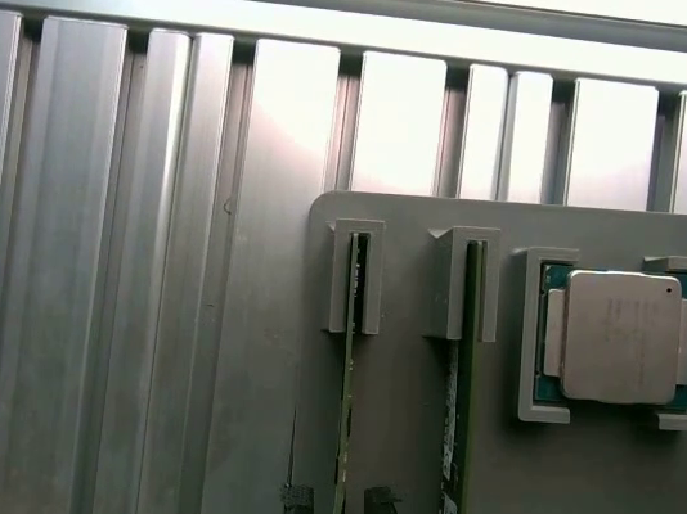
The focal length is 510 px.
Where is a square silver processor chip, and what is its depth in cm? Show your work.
Location: (619, 359)
Edge pixels: (617, 402), (626, 272)
Size in pixels = √((626 − 617)² + (402 − 272)²) = 130 px
True size ≈ 4.2 cm
Depth = focal length × true size / size in pixels = 510 × 4.2 / 130 = 16.5 cm
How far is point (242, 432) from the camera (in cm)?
18.1
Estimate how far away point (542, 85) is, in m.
0.186
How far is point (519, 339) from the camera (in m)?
0.172
